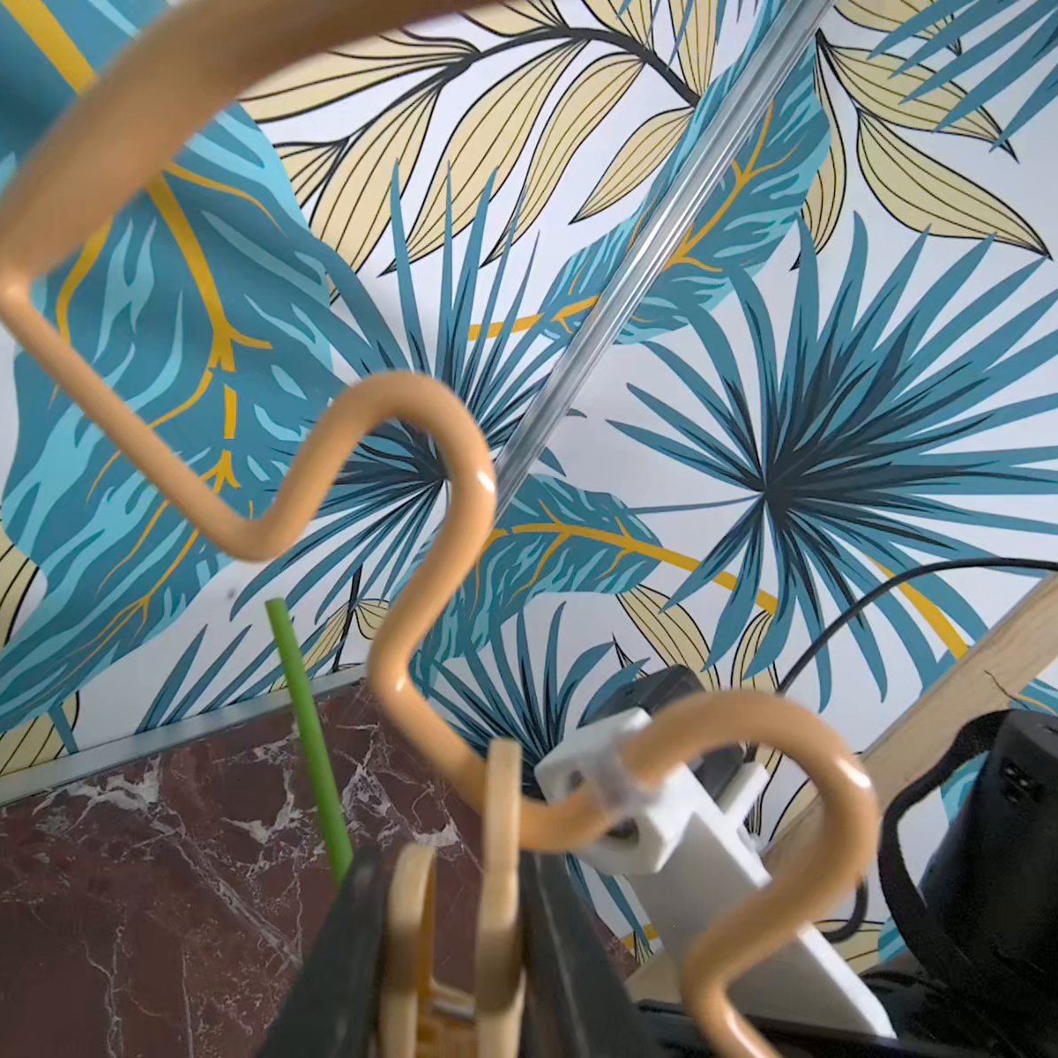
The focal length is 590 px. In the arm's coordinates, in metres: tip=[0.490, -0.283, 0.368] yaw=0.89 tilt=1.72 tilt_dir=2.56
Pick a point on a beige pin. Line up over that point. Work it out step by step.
Beige pin: at (500, 825)
Where the gripper would land: (452, 861)
Error right in the picture ~ 0.001 m
Error up in the picture ~ -0.004 m
Picture right, in the arm's axes = (cos(yaw), sin(yaw)) = (cos(0.89), sin(0.89)) = (0.629, 0.777)
Picture up, in the arm's axes = (-sin(yaw), cos(yaw)) = (-0.777, 0.629)
Move = error right * picture right + error up * picture up = 0.001 * (0.629, 0.777) + (-0.004) * (-0.777, 0.629) = (0.004, -0.002) m
New position = tip + move = (0.490, -0.283) + (0.004, -0.002) = (0.494, -0.285) m
Length of the move = sqrt(0.004**2 + (-0.002)**2) = 0.004 m
Lined up before the move (within 0.02 m)? 0.004 < 0.02, so yes
